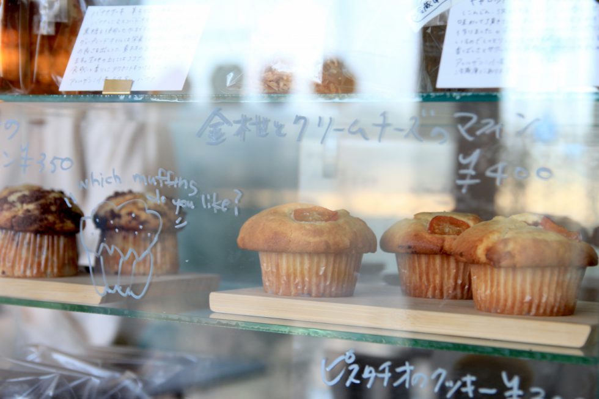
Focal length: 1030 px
The actual distance between the handwritten sign card at (135, 46) and the muffin paper liner at (525, 290) is close to 309 mm.
The width across the chocolate chip muffin at (136, 235) works out to 75 mm.
Based on the photo, the length of the muffin at (308, 248) is estimated at 91 mm.
Measured end to end, the muffin paper liner at (525, 290) is approximately 64 mm.
